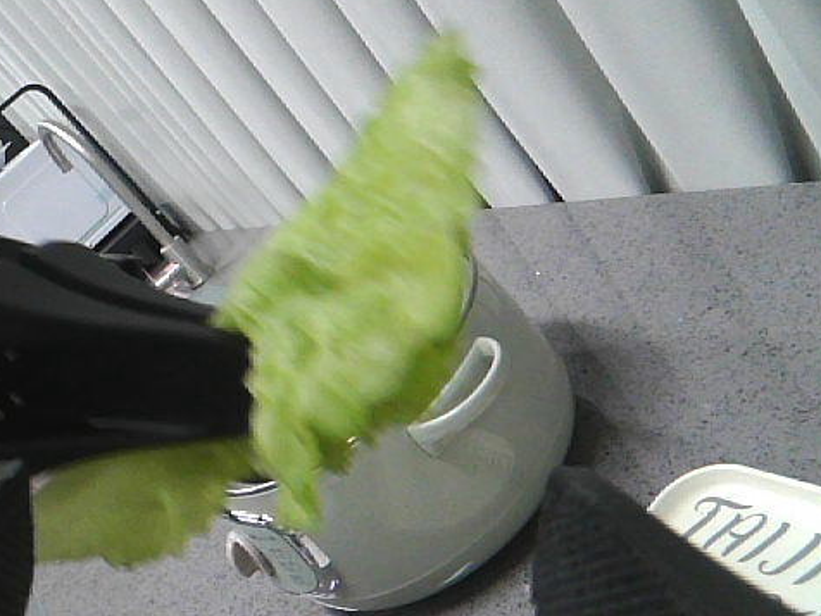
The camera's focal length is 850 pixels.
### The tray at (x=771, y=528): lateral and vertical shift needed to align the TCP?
Right by 9.5 in, down by 7.1 in.

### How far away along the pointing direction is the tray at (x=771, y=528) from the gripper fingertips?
10.0 in.

